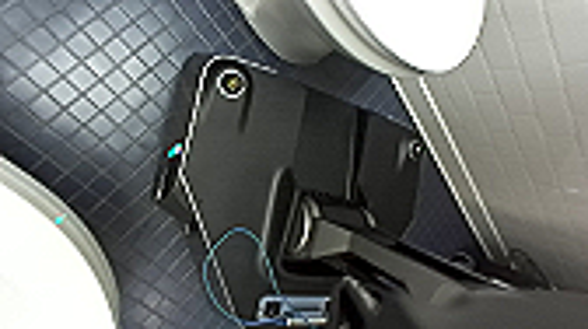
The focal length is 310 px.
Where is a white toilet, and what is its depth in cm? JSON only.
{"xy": [407, 36], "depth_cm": 55.2}
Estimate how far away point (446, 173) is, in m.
1.384
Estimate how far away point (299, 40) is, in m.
0.842
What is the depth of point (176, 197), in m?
0.573
